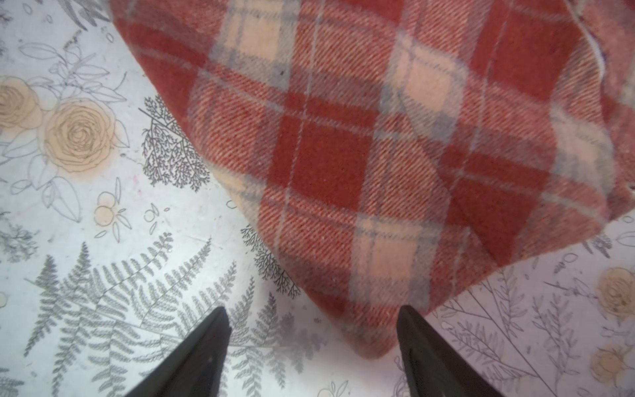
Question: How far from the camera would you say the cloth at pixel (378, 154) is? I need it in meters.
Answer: 0.108 m

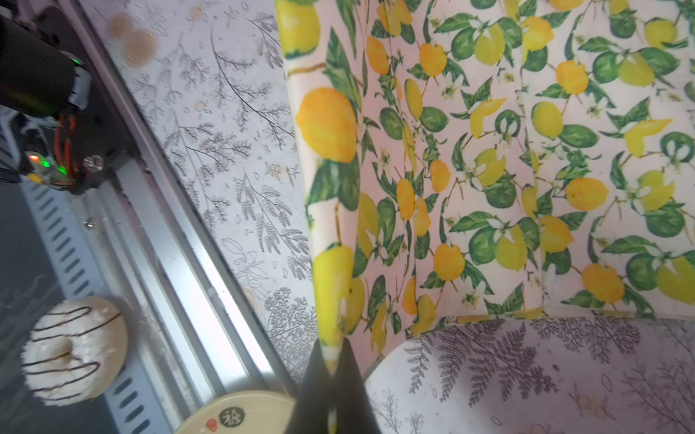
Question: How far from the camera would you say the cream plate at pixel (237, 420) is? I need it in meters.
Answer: 0.191 m

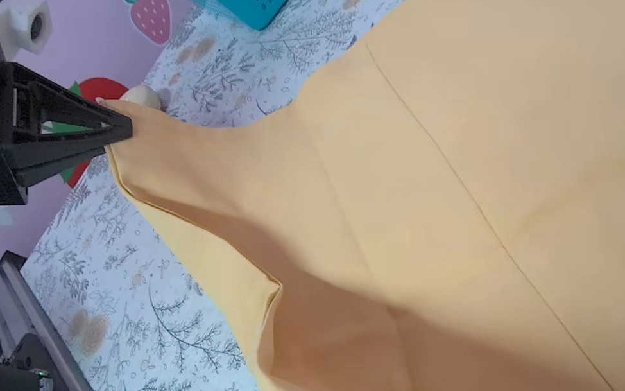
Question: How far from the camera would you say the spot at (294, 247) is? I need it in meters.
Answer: 0.308 m

